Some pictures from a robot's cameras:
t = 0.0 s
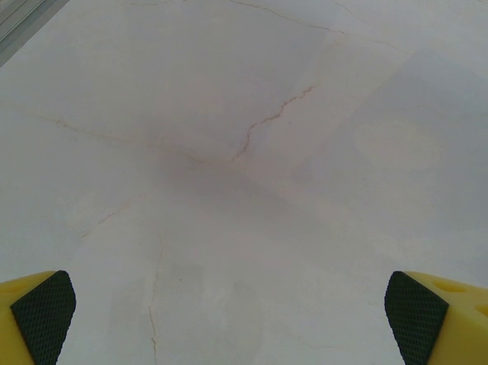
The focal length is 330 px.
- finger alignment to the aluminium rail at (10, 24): 175 mm left, 64 mm up
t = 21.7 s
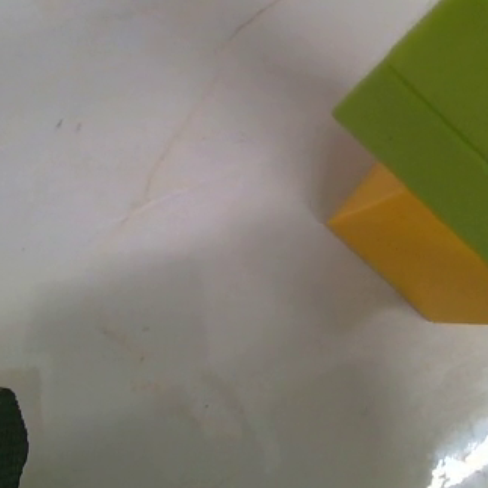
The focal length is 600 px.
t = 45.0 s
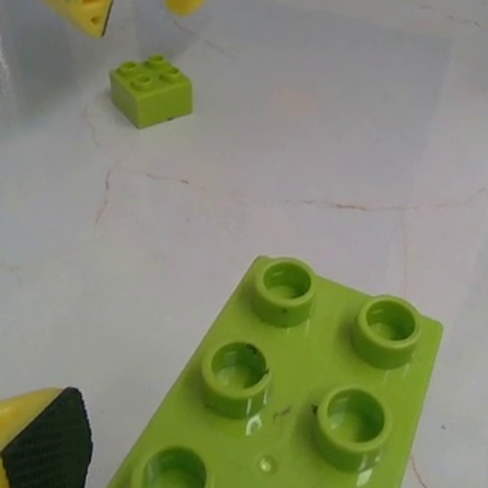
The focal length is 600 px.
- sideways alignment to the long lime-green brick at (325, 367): 4 mm right
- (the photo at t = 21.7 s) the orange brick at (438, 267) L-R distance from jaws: 24 mm right
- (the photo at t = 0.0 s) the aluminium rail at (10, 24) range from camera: 257 mm
